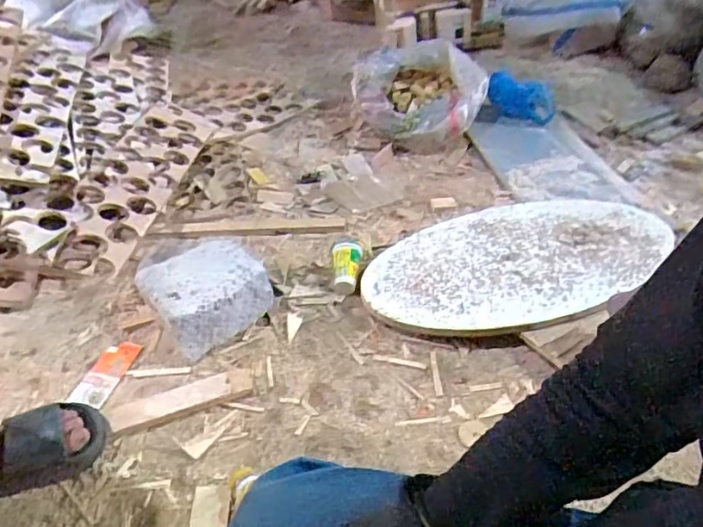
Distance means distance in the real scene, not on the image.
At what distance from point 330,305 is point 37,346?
50.8 cm

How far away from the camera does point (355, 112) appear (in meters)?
1.581

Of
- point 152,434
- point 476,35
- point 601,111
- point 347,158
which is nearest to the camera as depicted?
point 152,434

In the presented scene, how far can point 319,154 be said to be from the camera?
4.844 feet

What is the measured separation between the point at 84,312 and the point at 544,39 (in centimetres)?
162.3

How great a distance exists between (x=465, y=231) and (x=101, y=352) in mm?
713

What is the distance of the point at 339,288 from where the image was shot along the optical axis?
101.0cm

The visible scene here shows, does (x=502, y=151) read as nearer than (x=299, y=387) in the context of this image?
No

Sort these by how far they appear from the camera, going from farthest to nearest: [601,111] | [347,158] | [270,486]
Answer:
[601,111]
[347,158]
[270,486]

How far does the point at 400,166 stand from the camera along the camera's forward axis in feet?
4.756

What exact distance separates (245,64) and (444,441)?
161.0 centimetres

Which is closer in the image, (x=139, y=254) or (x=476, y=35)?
(x=139, y=254)

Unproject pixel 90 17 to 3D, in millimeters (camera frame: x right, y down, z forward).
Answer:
(-805, -757, 1682)

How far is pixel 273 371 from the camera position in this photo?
35.10 inches

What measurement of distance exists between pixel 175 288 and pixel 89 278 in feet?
0.957

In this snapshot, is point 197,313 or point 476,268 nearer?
point 197,313

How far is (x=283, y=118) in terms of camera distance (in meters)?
1.601

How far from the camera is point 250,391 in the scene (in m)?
0.845

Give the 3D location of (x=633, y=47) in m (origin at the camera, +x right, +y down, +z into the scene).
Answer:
(0.920, -0.704, 1.781)

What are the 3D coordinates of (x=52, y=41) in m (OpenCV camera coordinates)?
(-0.873, -0.647, 1.593)

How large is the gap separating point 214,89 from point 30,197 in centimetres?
78.2

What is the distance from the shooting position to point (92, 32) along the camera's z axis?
1723 millimetres

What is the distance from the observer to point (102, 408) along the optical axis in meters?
0.826
